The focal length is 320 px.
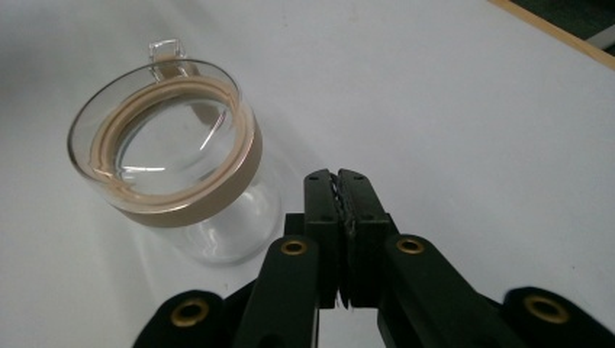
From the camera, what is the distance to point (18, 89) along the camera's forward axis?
0.31 m

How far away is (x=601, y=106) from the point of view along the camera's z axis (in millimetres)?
250

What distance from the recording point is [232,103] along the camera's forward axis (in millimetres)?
153

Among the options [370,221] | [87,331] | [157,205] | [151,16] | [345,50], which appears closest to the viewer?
[370,221]

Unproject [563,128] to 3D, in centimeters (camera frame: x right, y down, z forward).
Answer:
(19.9, -3.5, 24.2)

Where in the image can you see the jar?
(180,166)

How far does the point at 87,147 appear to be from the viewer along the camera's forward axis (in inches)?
5.72

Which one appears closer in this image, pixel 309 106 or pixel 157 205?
pixel 157 205

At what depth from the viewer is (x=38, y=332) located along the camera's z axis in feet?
0.64

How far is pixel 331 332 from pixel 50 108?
0.32 m

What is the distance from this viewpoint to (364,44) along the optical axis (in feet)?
1.00

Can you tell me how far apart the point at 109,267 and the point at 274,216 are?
0.12m

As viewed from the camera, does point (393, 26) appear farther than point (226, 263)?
Yes

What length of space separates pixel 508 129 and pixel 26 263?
0.37 metres

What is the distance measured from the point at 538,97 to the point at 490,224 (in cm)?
12.8

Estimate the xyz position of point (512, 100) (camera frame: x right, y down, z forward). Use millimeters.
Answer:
(170, -60, 259)

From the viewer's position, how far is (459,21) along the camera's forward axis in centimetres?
31.3

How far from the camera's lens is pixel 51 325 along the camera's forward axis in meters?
0.20
